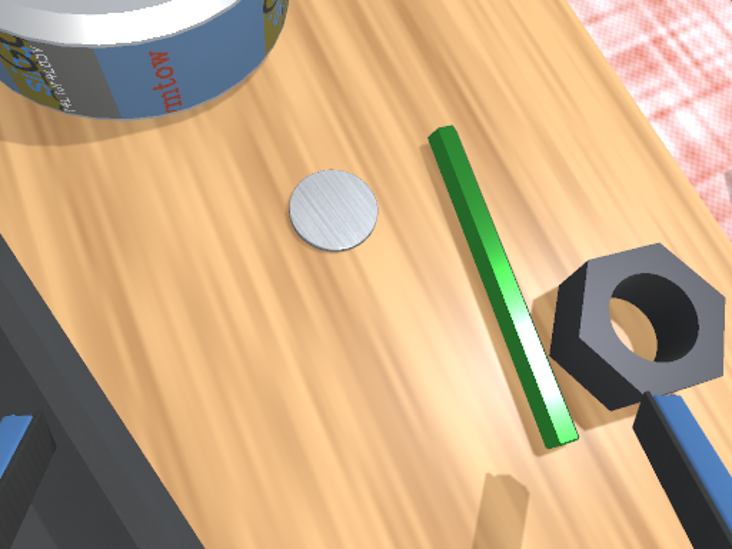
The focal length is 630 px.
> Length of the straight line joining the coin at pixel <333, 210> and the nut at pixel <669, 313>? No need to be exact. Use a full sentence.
The real-world distance between the coin at pixel <333, 210> and the nut at pixel <669, 313> is approximately 8 centimeters.
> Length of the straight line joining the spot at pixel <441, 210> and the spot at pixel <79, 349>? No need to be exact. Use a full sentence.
The real-world distance between the spot at pixel <441, 210> and the spot at pixel <79, 349> is approximately 9 centimeters.
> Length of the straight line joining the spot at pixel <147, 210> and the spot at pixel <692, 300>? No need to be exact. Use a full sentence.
The real-world distance between the spot at pixel <147, 210> and the spot at pixel <692, 300> is approximately 13 centimeters.
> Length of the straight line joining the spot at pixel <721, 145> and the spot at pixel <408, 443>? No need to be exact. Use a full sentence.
The real-world distance between the spot at pixel <721, 145> and the spot at pixel <408, 443> is approximately 13 centimeters.
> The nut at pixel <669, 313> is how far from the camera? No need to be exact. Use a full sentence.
From where the picture was taken, the nut at pixel <669, 313> is about 15 centimeters away.
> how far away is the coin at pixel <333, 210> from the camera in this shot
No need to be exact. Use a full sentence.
The camera is separated from the coin at pixel <333, 210> by 16 centimeters.
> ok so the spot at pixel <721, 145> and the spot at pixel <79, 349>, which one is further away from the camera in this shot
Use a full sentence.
Of the spot at pixel <721, 145> and the spot at pixel <79, 349>, the more remote from the camera is the spot at pixel <721, 145>.
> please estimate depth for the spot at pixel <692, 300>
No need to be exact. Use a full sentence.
The z-distance from the camera to the spot at pixel <692, 300> is 14 centimeters.
